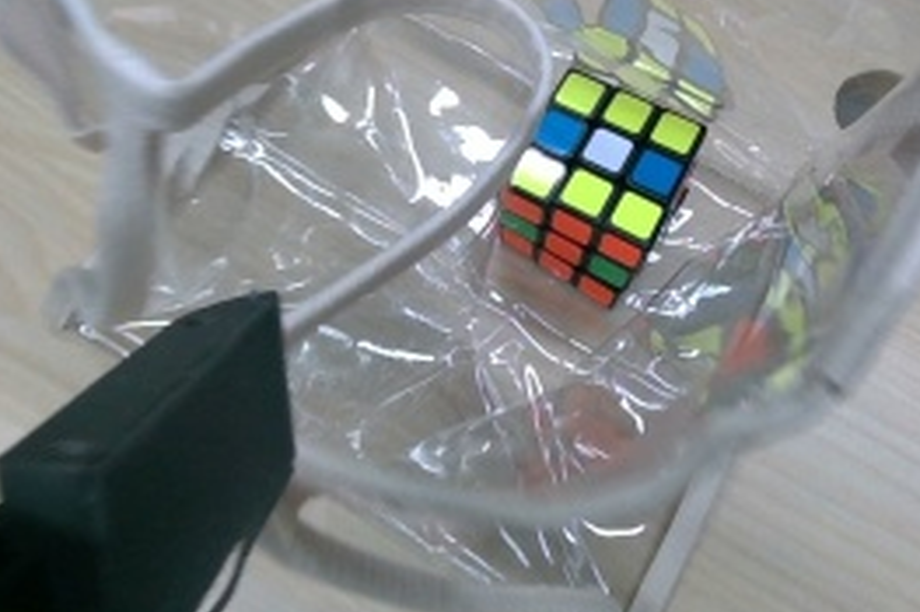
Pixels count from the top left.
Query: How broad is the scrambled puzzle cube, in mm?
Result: 55 mm
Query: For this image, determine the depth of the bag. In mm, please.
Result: 285 mm
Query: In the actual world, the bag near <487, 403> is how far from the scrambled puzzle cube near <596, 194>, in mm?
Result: 88 mm
